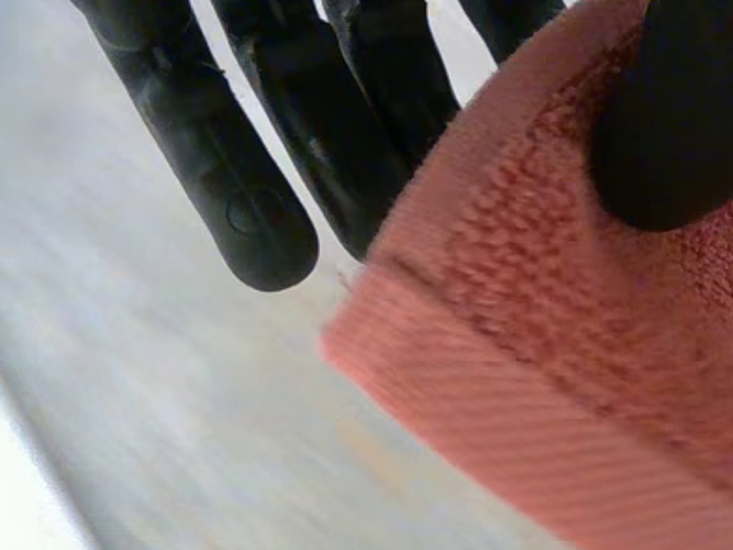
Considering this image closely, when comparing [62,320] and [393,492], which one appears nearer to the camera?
[393,492]

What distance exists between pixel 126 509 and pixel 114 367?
0.384 feet

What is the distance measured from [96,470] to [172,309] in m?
0.145

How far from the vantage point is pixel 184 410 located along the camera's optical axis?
61.5 cm

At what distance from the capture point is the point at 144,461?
61.7cm

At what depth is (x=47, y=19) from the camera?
76.0 cm

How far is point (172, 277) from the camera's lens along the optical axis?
0.649 metres

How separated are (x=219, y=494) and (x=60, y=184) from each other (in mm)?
329

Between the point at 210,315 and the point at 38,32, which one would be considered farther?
the point at 38,32

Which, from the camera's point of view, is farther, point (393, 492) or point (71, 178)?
point (71, 178)

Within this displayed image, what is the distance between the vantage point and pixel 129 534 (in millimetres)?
607

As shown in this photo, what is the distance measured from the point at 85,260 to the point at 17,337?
9.0 cm

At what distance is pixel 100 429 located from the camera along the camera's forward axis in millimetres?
639

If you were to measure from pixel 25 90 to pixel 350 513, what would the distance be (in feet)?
1.694

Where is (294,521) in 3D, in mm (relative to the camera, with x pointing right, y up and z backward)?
(-53, -185, -560)

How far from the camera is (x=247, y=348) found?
609mm

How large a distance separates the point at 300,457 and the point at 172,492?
0.366 ft

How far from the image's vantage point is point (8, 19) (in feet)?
2.550

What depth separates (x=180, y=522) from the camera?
0.593 meters

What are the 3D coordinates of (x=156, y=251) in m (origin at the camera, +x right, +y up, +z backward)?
(-0.179, 0.020, -0.662)

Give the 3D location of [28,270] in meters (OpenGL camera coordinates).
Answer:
(-0.302, 0.004, -0.702)
